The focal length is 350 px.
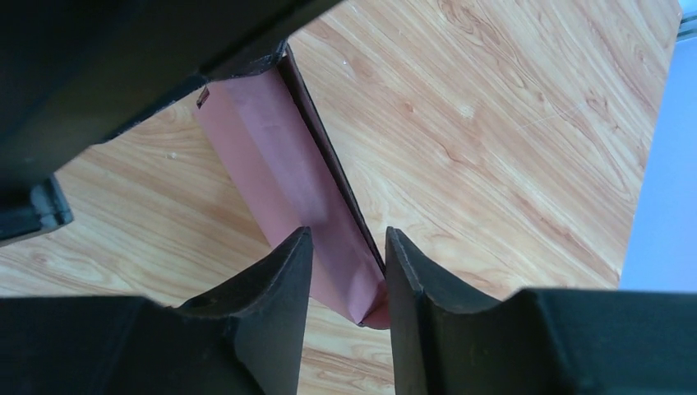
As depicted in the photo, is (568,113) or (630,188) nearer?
(568,113)

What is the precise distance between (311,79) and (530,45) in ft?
0.84

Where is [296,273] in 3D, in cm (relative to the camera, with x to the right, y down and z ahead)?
(-1.5, 2.4, 10.7)

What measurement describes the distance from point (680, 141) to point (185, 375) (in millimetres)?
729

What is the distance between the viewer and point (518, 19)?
348mm

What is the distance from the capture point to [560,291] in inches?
1.34

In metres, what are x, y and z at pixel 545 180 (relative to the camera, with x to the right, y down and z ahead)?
(0.215, -0.016, 0.375)

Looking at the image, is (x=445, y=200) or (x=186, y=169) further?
(x=445, y=200)

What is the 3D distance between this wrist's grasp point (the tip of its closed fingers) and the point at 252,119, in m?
0.06

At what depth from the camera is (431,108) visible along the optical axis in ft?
0.95

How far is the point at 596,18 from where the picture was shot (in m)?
0.42

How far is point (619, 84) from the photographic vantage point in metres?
0.46

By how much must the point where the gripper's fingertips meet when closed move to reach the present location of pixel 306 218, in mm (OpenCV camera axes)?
(-10, -9, -3)

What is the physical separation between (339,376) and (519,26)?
0.36 m

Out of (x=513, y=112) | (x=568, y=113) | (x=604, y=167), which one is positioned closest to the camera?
(x=513, y=112)

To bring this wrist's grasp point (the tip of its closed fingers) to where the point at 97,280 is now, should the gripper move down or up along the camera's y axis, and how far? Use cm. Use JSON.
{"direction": "down", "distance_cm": 2.5}

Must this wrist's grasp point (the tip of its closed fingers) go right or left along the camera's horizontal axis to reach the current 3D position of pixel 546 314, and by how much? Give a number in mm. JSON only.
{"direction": "right", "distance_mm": 25}

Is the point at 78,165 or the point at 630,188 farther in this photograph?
the point at 630,188

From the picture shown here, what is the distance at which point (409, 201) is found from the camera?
28.0cm

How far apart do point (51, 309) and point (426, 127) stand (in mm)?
280

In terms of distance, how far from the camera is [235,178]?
197 millimetres

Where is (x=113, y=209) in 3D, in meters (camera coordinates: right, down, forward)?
(-0.119, 0.007, 0.180)

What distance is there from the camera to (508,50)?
340 millimetres

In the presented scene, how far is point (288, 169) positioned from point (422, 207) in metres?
0.17

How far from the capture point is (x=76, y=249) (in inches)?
6.80

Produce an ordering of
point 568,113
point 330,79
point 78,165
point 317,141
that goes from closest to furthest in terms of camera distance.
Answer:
point 317,141, point 78,165, point 330,79, point 568,113

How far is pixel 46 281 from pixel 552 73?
459mm
